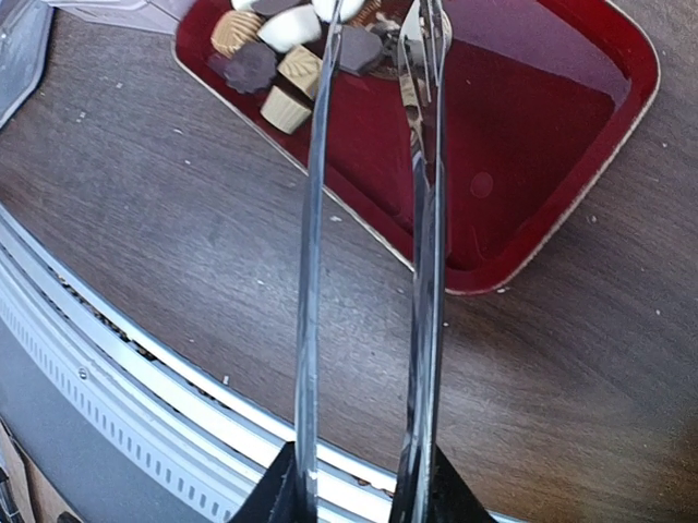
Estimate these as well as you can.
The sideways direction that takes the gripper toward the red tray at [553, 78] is right.
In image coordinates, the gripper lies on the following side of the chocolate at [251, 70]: right.
